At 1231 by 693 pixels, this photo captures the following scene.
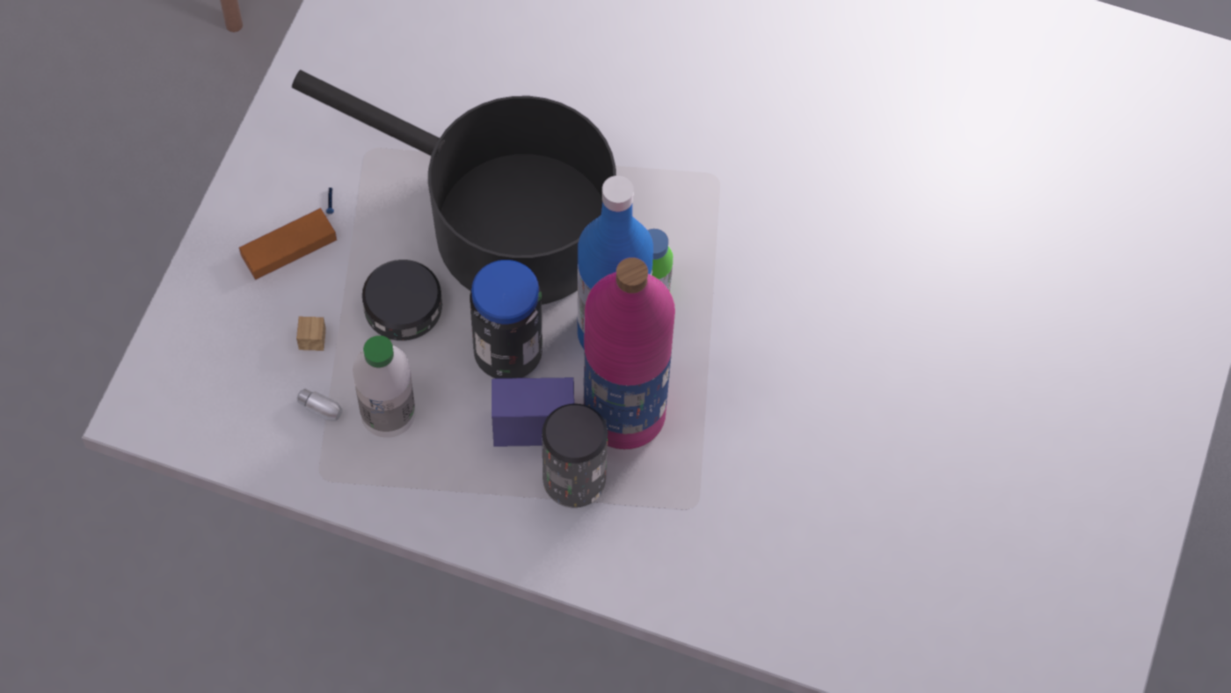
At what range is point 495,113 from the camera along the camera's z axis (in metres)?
2.574

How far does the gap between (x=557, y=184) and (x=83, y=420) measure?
117.2 centimetres

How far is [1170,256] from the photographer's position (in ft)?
8.585

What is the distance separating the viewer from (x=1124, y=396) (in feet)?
8.328

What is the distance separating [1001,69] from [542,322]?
0.639 metres

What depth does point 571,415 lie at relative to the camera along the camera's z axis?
2380mm

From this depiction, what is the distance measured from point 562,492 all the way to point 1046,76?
770 mm

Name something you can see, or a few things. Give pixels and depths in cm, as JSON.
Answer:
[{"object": "plug", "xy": [319, 404], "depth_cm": 249.1}, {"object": "box", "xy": [526, 407], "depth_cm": 243.5}]

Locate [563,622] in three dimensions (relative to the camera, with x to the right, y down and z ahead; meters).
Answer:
(-0.075, 0.393, 3.386)

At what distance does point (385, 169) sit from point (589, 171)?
22.9 centimetres

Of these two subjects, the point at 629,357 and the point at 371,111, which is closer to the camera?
the point at 629,357

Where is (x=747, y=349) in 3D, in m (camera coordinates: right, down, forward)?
(0.142, 0.003, 2.555)

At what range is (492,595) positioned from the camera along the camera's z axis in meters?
3.402

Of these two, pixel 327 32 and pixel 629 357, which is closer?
pixel 629 357

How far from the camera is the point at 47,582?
3.397 meters

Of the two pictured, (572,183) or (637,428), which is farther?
(572,183)

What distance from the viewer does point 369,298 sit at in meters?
2.533

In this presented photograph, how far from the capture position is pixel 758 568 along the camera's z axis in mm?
2441
